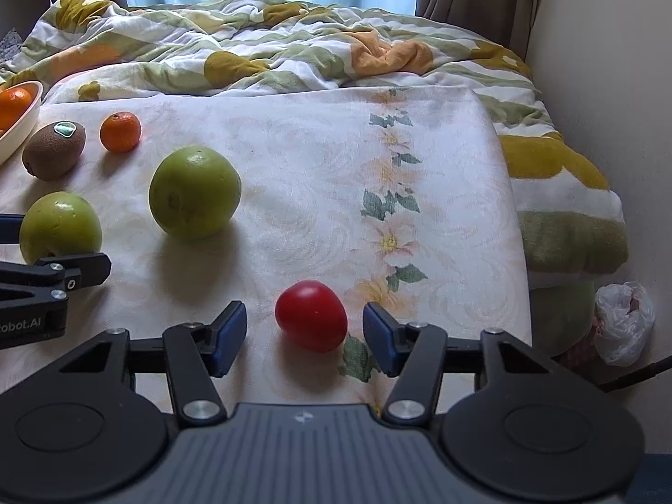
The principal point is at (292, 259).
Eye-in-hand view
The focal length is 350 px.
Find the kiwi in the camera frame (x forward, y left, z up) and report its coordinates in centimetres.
(21.9, 19.3, 6.1)
